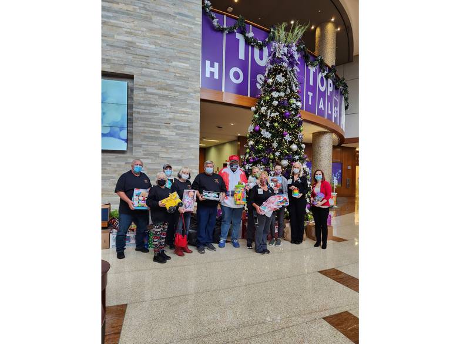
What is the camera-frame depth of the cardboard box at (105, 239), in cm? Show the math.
Edge pixels: (105, 229), (105, 249)
Physical size across the view ~ 31.8 cm
Size in pixels = 249 - 229 = 20 px
Focal length ~ 260 px
Distance from the camera = focal length * physical size / size in pixels = 260 * 31.8 / 20 = 413.4 cm
